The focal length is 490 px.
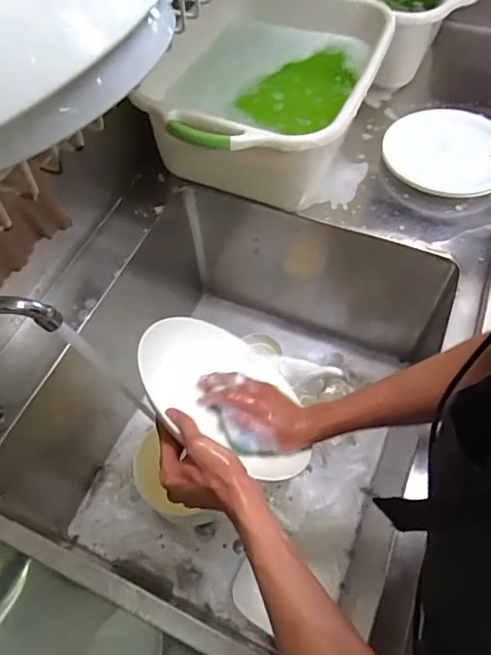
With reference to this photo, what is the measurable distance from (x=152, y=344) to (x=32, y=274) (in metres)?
0.262

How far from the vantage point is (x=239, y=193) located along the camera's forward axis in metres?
0.856

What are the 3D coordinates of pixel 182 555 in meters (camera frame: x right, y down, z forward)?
(-0.116, 0.415, 0.919)

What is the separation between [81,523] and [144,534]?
0.122 metres

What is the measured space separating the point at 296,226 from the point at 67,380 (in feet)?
1.716

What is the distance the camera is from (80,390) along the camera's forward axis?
0.981 meters

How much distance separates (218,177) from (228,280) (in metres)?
0.448

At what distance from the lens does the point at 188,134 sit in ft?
2.272

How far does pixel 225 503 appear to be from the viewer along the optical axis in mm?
473

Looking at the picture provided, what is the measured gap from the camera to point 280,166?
2.647ft

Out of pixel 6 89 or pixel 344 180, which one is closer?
pixel 6 89

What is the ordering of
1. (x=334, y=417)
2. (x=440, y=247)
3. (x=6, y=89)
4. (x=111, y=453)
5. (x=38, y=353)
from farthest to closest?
(x=111, y=453)
(x=440, y=247)
(x=38, y=353)
(x=334, y=417)
(x=6, y=89)

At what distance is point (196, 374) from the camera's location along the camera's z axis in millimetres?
667

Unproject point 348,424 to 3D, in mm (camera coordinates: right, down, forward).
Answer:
(124, 116, 607)

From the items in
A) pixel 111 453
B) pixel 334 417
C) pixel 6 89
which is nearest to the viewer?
pixel 6 89

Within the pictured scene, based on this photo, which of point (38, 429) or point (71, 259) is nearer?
point (71, 259)

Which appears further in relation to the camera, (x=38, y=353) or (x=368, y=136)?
(x=368, y=136)

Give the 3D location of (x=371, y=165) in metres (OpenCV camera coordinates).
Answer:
(0.240, -0.311, 0.932)

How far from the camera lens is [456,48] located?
1067 mm

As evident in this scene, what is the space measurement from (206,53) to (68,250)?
459 millimetres

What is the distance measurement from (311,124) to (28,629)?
932mm

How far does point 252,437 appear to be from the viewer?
606mm

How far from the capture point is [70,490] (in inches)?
38.46
